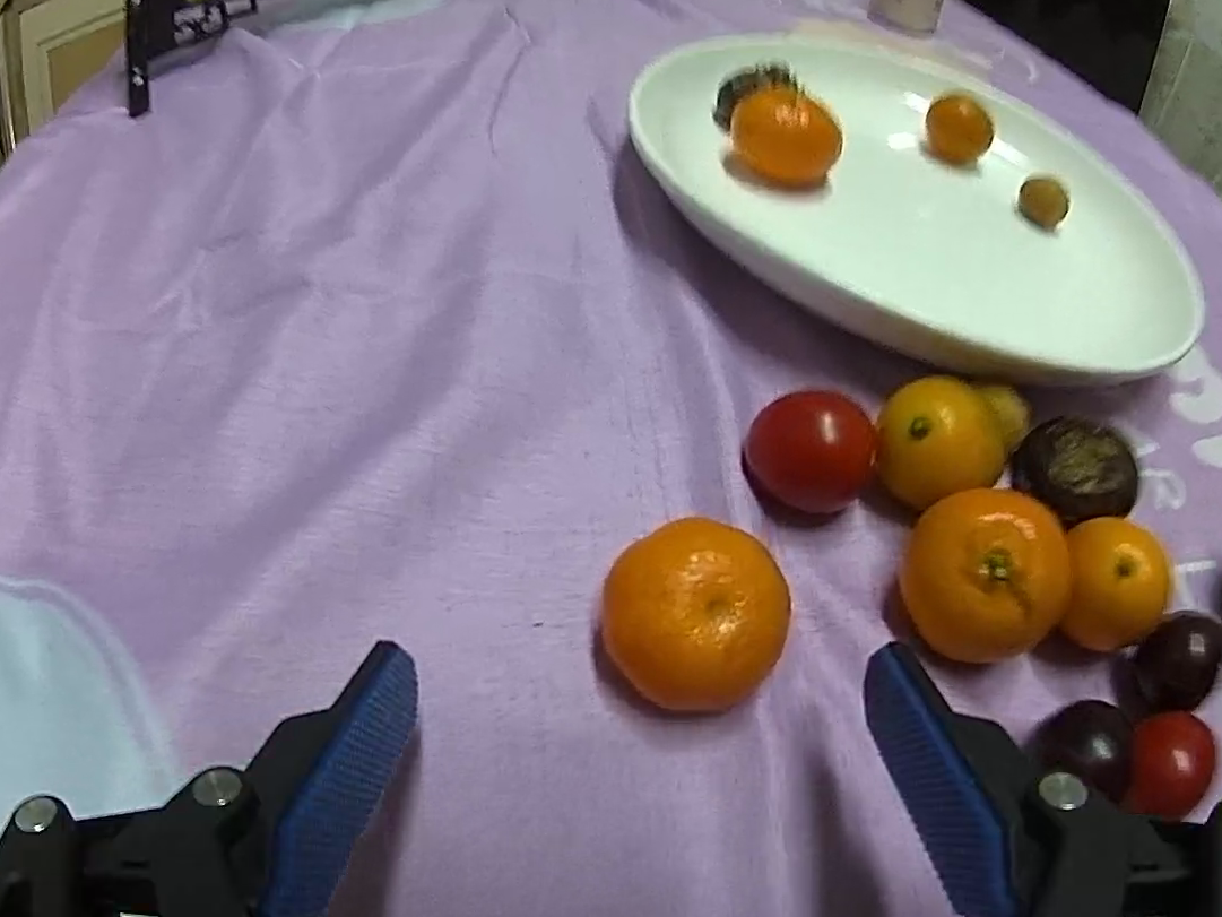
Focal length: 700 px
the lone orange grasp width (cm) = 4
